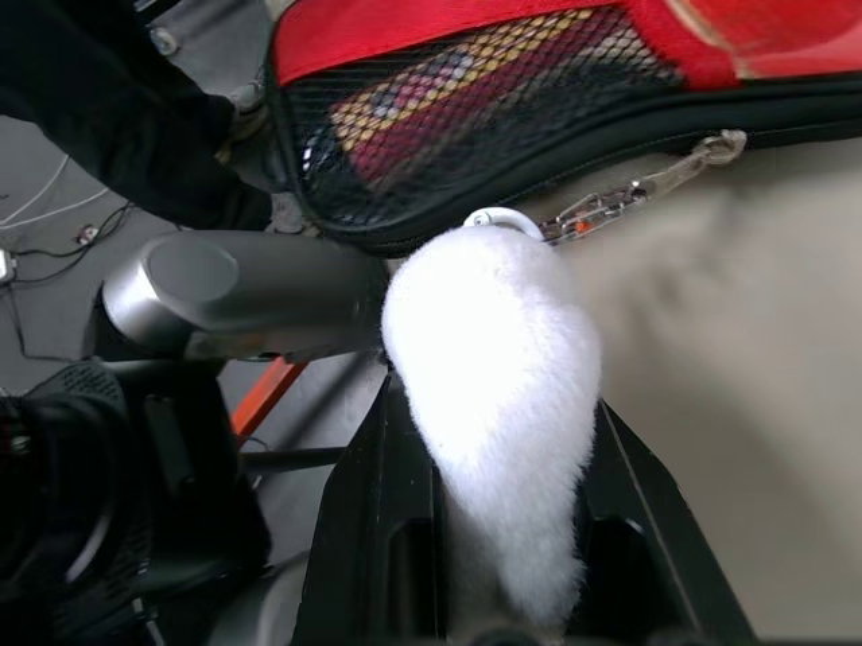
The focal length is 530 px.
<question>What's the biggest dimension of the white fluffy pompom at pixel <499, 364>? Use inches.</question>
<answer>About 1.9 in.</answer>
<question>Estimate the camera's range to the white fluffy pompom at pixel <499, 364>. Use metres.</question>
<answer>About 0.065 m.</answer>
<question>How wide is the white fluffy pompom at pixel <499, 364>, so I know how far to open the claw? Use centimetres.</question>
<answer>2.5 cm</answer>
